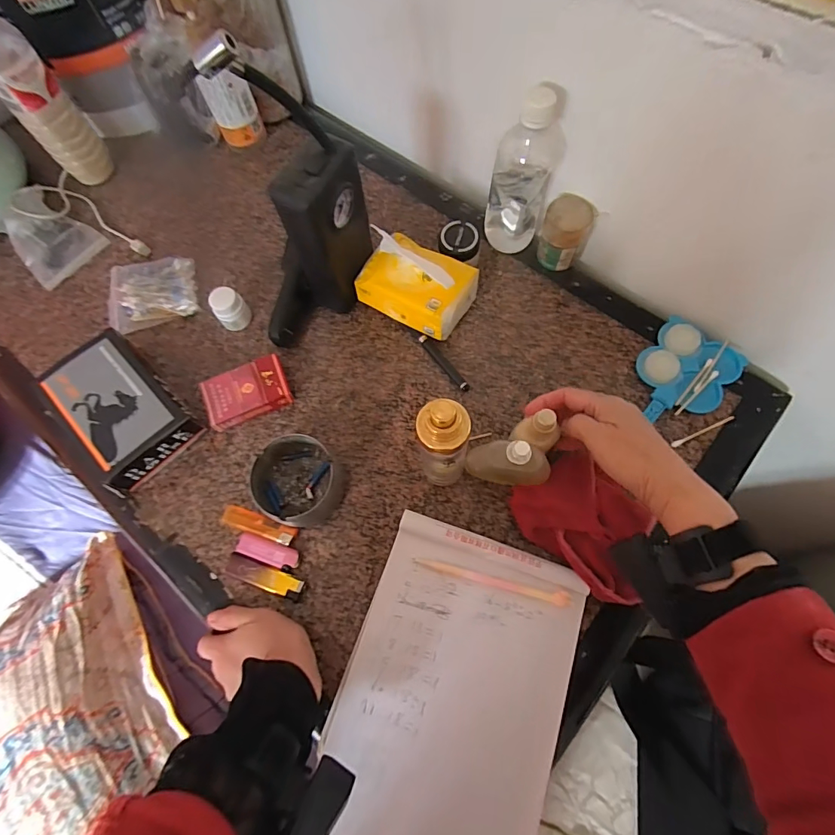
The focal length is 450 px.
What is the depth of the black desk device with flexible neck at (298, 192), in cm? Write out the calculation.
Endpoints: (213, 33), (298, 338)
True span ≈ 30.2 cm
Span in pixels = √((298 - 213)² + (338 - 33)²) = 317 px
Depth = focal length × true span / span in pixels = 450 × 30.2 / 317 = 42.9 cm
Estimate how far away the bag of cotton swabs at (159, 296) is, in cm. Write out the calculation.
Endpoints: (108, 297), (198, 297)
True span ≈ 11.2 cm
Span in pixels = 198 - 108 = 90 px
Depth = focal length × true span / span in pixels = 450 × 11.2 / 90 = 56.0 cm
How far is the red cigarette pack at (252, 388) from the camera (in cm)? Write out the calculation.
Endpoints: (205, 410), (286, 377)
True span ≈ 10.0 cm
Span in pixels = √((286 - 205)² + (410 - 377)²) = 87 px
Depth = focal length × true span / span in pixels = 450 × 10.0 / 87 = 51.7 cm
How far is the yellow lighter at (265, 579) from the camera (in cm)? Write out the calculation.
Endpoints: (227, 564), (303, 592)
True span ≈ 8.1 cm
Span in pixels = √((303 - 227)² + (592 - 564)²) = 81 px
Depth = focal length × true span / span in pixels = 450 × 8.1 / 81 = 45.0 cm
